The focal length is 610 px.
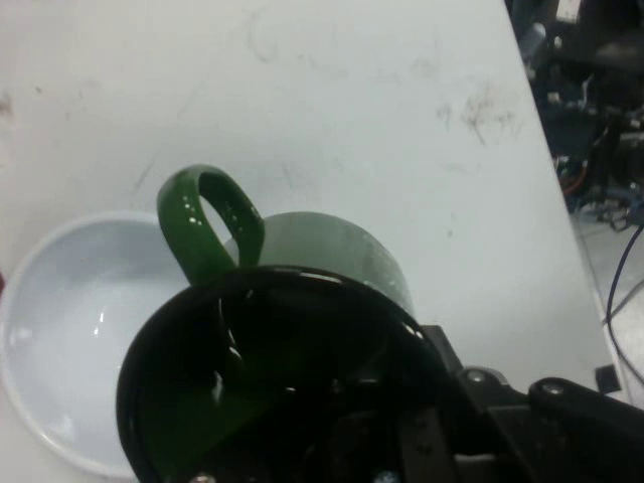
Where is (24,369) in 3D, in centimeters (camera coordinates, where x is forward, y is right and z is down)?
(35.5, -17.2, 7.5)

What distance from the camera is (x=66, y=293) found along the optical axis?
37.4 centimetres

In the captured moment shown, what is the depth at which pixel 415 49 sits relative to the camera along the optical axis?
391mm

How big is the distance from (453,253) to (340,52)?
0.486ft

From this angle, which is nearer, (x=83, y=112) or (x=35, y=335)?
(x=35, y=335)

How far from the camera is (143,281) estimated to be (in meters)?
0.397

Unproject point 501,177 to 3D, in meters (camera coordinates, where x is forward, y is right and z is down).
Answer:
(0.390, 0.114, -0.041)

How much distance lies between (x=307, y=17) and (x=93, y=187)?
0.588ft

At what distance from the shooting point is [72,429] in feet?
1.216

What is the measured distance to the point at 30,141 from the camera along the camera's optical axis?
0.409 metres

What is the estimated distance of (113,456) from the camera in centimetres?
37.6

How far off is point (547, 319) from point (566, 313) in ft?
0.039

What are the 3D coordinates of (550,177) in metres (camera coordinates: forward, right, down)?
(0.389, 0.145, -0.040)

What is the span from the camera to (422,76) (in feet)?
1.284

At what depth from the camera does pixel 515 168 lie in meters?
0.390

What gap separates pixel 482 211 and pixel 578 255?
0.066m

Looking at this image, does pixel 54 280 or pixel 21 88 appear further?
pixel 21 88

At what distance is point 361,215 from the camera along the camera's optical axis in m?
0.395

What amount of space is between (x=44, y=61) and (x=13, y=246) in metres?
0.125

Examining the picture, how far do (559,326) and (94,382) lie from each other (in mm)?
300

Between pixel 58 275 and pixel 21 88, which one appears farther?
pixel 21 88
